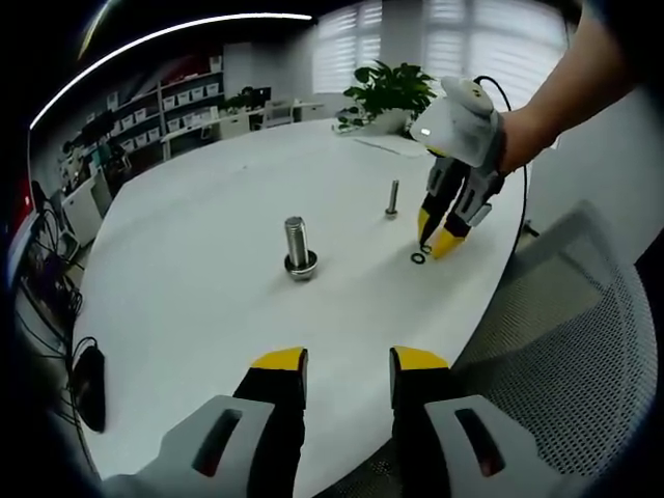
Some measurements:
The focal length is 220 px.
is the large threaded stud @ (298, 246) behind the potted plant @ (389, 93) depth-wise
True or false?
false
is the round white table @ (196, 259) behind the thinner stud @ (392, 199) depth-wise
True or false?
false
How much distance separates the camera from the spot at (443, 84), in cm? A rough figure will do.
Close to 13 cm.
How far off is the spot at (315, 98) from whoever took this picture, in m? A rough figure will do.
Roughly 3.29 m.
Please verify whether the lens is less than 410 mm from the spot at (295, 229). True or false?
true
